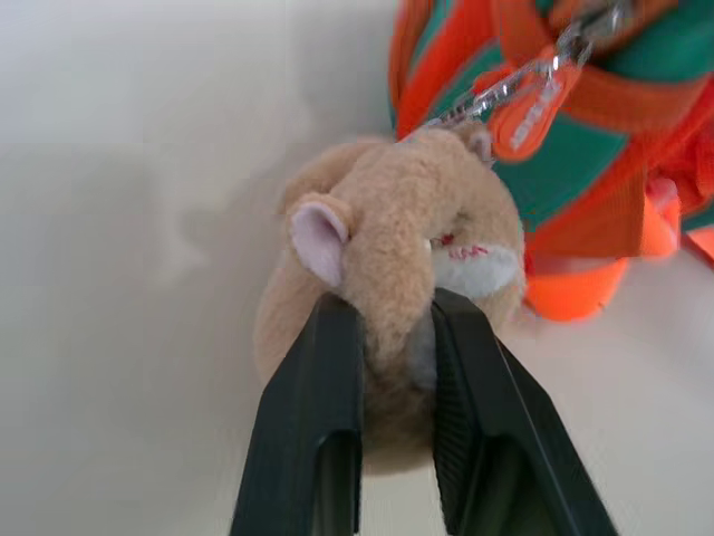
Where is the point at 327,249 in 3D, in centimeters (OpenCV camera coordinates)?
(-0.5, -0.4, 8.2)

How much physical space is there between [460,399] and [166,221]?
0.153 m

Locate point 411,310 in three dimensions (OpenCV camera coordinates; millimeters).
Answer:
(9, 7, 75)

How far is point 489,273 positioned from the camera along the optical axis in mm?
92

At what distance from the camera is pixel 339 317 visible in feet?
0.238

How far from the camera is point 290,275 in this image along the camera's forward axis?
0.317 ft

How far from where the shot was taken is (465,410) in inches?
2.41

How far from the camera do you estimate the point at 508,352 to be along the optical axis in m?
0.073

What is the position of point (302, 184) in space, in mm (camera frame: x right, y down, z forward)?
(-15, -23, 122)

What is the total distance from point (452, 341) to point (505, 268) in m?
0.031

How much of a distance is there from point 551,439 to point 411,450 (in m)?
0.026

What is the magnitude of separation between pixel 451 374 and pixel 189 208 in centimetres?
15.0

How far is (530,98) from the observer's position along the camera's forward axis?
0.313ft

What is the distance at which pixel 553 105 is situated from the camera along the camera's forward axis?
94 mm

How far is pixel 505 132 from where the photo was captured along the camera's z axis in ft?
0.327

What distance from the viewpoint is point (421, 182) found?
0.085 m

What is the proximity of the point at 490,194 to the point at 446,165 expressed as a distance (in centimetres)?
1.3
